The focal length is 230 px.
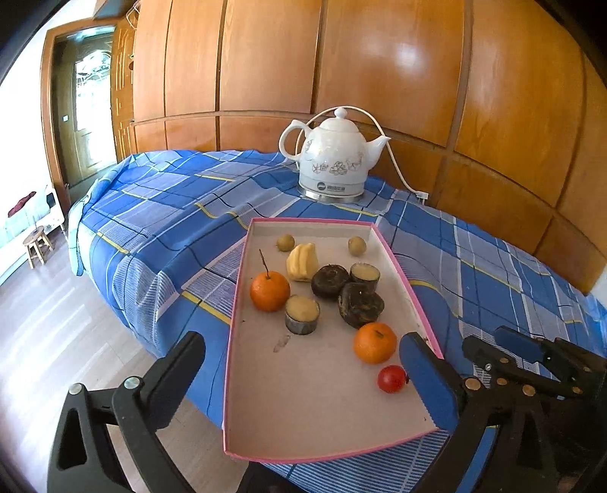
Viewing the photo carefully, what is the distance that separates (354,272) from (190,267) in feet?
0.661

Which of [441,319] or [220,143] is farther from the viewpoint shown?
[220,143]

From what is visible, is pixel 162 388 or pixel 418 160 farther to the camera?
pixel 418 160

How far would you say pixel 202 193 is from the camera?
1.535 ft

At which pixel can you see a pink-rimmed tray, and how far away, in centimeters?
[323, 413], 16.2 centimeters

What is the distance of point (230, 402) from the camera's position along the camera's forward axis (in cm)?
14.7

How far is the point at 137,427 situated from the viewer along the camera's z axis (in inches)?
1.61

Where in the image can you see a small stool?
(36, 242)

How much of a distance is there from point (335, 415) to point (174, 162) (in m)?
0.805

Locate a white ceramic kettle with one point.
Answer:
(334, 162)

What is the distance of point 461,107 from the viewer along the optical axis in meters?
0.363

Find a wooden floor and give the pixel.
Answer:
[49,322]

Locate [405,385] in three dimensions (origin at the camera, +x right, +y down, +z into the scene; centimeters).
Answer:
(9.7, 11.3, 18.0)

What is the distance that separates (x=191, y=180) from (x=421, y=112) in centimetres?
60.9

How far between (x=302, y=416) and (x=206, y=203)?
0.380 metres

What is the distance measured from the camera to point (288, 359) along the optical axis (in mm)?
199

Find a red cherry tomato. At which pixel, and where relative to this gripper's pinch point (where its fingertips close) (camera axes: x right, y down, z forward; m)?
(391, 378), offset (0.075, 0.060, 0.036)

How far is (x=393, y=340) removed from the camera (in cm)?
18.6

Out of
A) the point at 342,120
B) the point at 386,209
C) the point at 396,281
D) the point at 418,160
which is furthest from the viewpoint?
the point at 418,160

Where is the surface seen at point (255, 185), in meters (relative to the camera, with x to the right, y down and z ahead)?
(-0.099, -0.172, 0.482)

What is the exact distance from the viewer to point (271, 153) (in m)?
0.699

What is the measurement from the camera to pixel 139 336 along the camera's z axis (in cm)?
28.1
